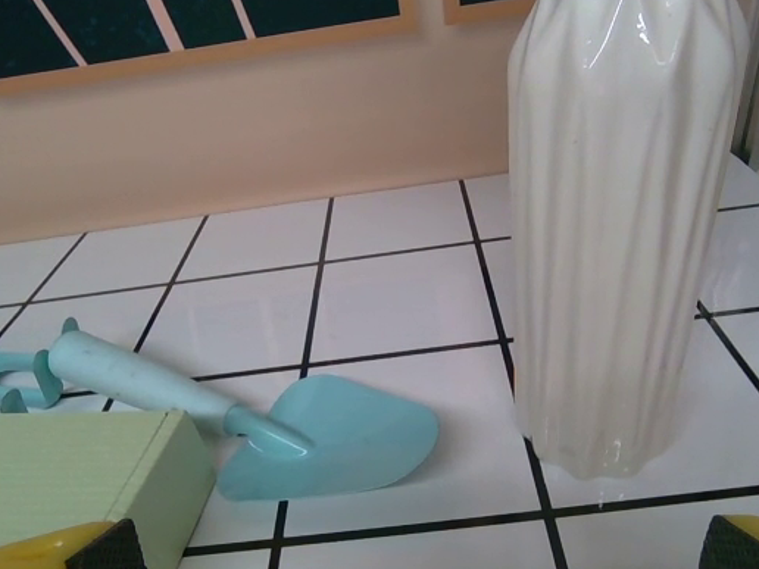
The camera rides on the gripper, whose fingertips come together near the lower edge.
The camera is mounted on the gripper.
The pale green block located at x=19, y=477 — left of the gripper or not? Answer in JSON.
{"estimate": true}
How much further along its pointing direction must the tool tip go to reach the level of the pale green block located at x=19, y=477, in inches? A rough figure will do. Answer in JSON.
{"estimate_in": 3}
